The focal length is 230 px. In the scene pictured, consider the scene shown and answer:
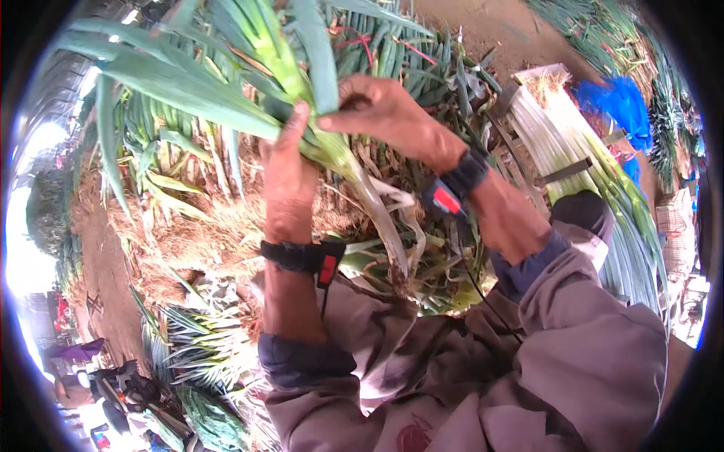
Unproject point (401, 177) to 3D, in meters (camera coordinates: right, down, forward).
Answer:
(0.119, -0.142, 0.676)

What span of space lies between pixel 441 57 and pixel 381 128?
2.701ft

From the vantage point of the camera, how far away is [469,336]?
367 millimetres

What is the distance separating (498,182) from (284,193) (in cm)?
25.6

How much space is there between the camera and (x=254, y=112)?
0.22 metres

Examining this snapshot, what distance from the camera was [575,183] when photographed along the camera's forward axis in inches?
15.67

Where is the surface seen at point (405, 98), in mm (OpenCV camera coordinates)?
(49, -139, 224)

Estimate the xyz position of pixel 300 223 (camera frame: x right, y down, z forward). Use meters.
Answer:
(-0.076, -0.002, 0.285)

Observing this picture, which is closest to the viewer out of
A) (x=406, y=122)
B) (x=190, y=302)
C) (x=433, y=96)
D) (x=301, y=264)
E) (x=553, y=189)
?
(x=406, y=122)

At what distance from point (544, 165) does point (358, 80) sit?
603 millimetres

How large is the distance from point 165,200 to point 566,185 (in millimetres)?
1101

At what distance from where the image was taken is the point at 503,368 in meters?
0.27

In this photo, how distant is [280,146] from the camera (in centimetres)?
23.9

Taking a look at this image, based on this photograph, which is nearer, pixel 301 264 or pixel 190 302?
pixel 301 264

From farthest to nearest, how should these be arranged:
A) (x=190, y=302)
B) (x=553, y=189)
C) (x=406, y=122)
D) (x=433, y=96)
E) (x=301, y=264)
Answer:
(x=190, y=302), (x=433, y=96), (x=553, y=189), (x=301, y=264), (x=406, y=122)

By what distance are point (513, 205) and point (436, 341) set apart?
286mm

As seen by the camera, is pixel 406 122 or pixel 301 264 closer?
pixel 406 122

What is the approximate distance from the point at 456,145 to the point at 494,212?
96 mm

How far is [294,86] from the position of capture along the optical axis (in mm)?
221

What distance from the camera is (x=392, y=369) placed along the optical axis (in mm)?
365

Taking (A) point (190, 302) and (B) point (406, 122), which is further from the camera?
(A) point (190, 302)

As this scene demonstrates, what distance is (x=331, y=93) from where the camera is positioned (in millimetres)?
223

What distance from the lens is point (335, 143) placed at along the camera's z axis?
0.856 ft
